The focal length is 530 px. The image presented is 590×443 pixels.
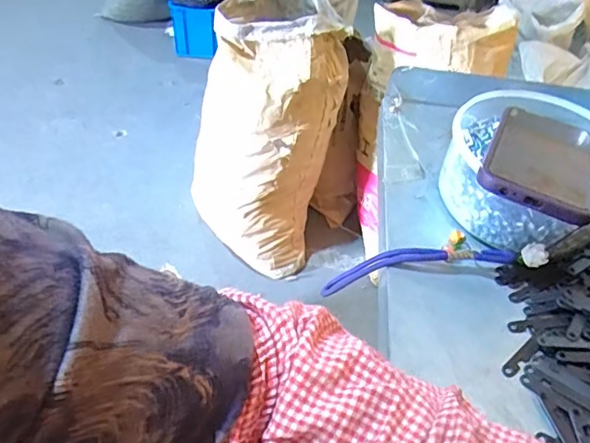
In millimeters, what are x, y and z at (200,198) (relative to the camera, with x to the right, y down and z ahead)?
(-272, -67, 1511)

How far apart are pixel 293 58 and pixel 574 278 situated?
87.6cm

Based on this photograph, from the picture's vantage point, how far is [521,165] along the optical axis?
388 millimetres

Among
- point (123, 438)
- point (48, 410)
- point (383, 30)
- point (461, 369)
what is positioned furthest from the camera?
point (383, 30)

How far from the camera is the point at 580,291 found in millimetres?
400

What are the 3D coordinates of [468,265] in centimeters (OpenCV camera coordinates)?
(13.9, 3.5, 42.2)

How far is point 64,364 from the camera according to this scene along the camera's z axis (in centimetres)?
18.8

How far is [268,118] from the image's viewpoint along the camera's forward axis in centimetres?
119.1

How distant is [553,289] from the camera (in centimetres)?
40.5

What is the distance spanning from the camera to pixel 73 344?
19.0 cm

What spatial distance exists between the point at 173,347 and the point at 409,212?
11.38 inches

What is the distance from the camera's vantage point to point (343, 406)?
246mm

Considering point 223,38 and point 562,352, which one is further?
point 223,38

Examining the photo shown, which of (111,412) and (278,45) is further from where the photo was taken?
(278,45)

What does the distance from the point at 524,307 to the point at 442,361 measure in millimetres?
84

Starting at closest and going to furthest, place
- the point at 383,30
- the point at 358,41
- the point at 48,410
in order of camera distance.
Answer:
1. the point at 48,410
2. the point at 383,30
3. the point at 358,41

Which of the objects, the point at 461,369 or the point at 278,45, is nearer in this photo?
the point at 461,369

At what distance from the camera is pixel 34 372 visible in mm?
183

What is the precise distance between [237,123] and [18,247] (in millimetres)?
1157

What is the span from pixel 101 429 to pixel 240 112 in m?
1.153

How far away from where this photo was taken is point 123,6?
7.991 ft

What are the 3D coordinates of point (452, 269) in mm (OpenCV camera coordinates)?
(126, 38, 418)

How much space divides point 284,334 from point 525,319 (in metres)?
0.216
